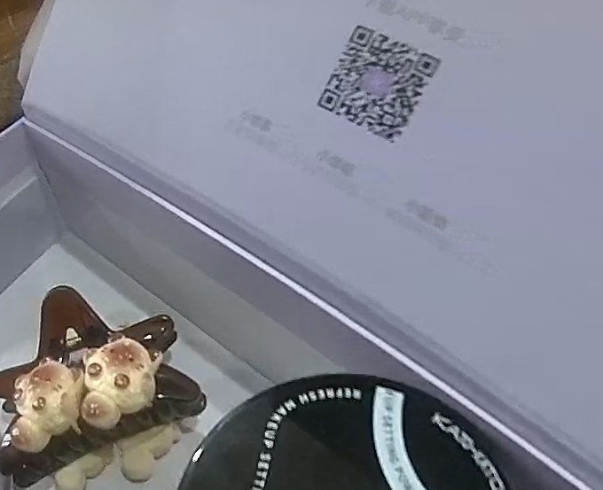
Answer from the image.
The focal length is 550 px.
Prompt: Which one is more distant from the lens: the spot at pixel [434, 438] or the spot at pixel [161, 257]?
Response: The spot at pixel [161, 257] is the farther one.

Prompt: When you look at this photo, can you tell me which of the two, the spot at pixel [253, 5] or the spot at pixel [74, 253], is positioned farther away from the camera that took it?
Response: That would be the spot at pixel [74, 253].

Prompt: Straight-line distance, the spot at pixel [74, 253] to the spot at pixel [161, 257] (inches)?
Response: approx 2.1 inches

Prompt: What's the camera's distance to the spot at pixel [189, 47] (inches)?
Response: I'd say 4.7 inches.

Prompt: Measure the straight-line distance from the spot at pixel [109, 303] to the spot at pixel [434, 438]. Give it in inches.
Response: I'd say 4.6 inches.

